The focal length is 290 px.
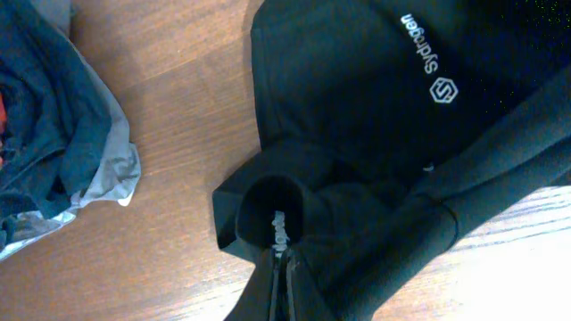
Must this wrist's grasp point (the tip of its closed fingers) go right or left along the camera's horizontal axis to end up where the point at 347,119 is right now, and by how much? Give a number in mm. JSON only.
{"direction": "right", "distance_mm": 58}

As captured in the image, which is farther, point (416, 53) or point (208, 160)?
point (208, 160)

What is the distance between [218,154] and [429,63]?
0.222 metres

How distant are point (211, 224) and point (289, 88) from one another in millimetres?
166

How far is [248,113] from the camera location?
302 mm

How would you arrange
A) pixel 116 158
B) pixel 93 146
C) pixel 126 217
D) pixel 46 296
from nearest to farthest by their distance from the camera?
1. pixel 93 146
2. pixel 116 158
3. pixel 126 217
4. pixel 46 296

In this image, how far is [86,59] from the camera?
33.2cm

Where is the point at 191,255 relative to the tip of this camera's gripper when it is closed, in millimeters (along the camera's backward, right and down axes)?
(-225, -105, 71)

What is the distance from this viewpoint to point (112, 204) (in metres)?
0.335

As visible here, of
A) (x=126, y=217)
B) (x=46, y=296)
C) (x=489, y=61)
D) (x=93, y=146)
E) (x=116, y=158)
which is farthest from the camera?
(x=46, y=296)

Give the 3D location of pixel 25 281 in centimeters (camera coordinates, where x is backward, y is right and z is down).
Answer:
(-36.2, -33.0, 15.2)

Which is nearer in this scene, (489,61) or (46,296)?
(489,61)

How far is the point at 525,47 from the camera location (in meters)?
0.234

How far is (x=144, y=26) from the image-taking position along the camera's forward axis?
0.318 meters

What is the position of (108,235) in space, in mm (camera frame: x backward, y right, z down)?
(-338, -209, 88)

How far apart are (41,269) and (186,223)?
0.209 metres

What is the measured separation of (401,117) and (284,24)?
0.144 m

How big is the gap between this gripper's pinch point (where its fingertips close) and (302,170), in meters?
0.165

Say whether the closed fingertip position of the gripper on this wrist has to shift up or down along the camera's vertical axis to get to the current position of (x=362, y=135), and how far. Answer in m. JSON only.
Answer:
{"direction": "up", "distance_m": 0.058}

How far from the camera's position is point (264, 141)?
0.291m

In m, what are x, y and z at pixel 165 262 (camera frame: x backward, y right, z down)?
(-0.326, -0.137, 0.115)

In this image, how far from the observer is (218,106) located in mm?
307

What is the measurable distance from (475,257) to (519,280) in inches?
1.63

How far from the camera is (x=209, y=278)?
0.318 meters

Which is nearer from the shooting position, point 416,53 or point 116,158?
point 416,53

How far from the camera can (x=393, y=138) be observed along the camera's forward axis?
0.264m

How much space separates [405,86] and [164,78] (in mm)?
249
